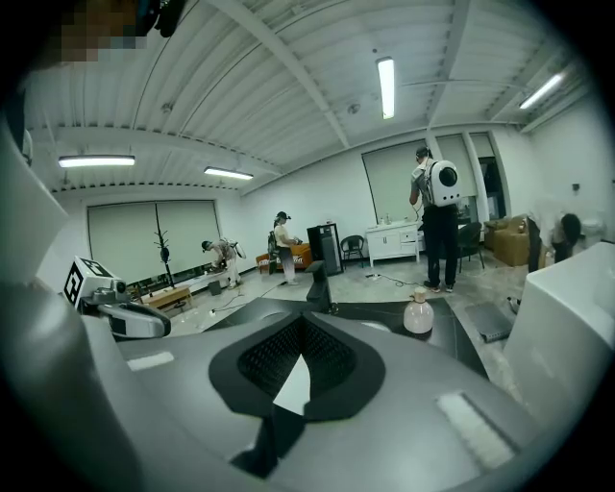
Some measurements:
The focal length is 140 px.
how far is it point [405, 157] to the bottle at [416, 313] 3.70 m
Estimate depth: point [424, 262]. 2.26 m
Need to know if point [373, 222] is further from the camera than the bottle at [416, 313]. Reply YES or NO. YES
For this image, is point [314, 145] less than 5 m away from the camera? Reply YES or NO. YES
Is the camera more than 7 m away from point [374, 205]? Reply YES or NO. NO
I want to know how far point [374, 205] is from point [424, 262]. 1.64 m
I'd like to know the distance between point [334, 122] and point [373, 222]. 2.20 m
